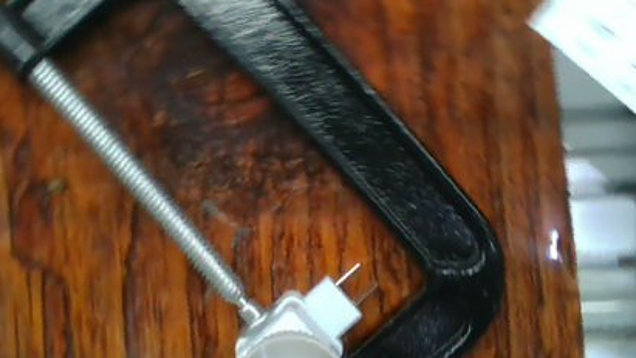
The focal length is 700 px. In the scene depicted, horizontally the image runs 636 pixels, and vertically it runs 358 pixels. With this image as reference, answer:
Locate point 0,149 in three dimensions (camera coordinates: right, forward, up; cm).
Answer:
(-17.3, 38.4, 1.6)

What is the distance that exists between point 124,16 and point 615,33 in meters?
0.247

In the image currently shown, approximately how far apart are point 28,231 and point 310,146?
161 millimetres

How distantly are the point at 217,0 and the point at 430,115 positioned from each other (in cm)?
13.0

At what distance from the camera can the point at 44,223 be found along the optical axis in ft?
1.260

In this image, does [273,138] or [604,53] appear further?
[273,138]

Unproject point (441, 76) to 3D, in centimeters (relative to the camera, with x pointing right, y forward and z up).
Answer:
(6.8, 38.3, 5.6)

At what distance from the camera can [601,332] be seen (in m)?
0.387

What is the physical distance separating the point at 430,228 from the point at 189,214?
13.2 cm

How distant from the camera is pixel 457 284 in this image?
1.221 ft

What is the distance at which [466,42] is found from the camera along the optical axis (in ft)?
1.255

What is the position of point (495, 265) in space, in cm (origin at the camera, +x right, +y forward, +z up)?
(9.5, 37.4, -4.6)

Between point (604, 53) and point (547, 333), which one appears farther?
point (547, 333)

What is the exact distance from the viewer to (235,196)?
1.260ft

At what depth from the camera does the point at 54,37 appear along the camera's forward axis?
36.2 cm

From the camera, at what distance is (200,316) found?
385 millimetres

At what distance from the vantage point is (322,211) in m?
0.384

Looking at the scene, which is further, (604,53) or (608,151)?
(608,151)

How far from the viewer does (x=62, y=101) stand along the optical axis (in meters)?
0.362

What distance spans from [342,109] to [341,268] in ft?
0.287

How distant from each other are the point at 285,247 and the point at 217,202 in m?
0.045
